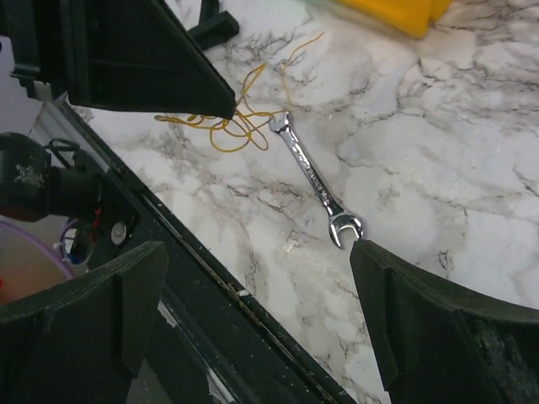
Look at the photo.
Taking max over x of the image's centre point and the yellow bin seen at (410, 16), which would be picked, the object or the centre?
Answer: the object
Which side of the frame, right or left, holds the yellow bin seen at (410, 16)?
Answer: right
